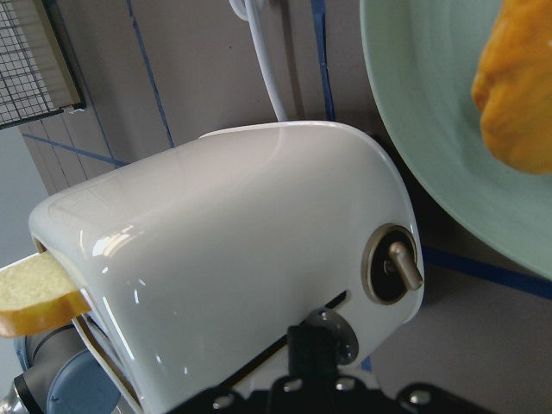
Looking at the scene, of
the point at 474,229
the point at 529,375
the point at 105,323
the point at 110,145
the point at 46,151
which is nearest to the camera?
the point at 105,323

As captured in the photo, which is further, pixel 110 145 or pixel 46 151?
pixel 46 151

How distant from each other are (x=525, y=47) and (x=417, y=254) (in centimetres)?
10.4

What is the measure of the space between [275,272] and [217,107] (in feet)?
0.70

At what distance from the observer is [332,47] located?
0.22m

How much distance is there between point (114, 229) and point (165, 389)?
63 millimetres

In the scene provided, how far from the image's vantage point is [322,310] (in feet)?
0.55

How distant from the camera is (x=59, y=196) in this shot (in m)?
0.24

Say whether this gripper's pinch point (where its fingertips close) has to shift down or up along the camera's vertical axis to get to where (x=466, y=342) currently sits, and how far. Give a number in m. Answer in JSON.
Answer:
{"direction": "down", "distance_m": 0.022}

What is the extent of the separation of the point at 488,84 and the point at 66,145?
3.054ft

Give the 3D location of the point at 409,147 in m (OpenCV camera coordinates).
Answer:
(0.058, -0.026, 0.181)

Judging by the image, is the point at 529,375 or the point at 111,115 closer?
the point at 529,375

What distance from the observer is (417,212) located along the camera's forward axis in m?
0.22

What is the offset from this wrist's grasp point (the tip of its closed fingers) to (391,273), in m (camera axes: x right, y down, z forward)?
(0.041, -0.027, 0.028)

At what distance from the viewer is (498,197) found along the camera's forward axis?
6.73 inches

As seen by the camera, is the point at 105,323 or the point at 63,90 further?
the point at 63,90

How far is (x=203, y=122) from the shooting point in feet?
1.21

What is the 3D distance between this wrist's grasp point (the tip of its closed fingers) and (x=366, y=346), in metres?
0.05

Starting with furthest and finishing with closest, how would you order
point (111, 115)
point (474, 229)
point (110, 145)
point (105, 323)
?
1. point (110, 145)
2. point (111, 115)
3. point (474, 229)
4. point (105, 323)

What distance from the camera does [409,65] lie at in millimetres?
175

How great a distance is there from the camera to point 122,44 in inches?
17.04

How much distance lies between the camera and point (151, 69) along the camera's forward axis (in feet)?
1.33

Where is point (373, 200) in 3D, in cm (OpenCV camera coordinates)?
(4.4, -0.2, 18.9)

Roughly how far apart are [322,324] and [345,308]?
2.2 centimetres

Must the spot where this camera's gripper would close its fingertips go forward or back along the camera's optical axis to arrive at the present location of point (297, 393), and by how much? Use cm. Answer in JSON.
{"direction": "back", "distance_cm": 5.1}

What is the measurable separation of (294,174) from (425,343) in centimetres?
15.9

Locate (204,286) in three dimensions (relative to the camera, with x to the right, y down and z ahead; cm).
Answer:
(-2.9, 3.1, 14.9)
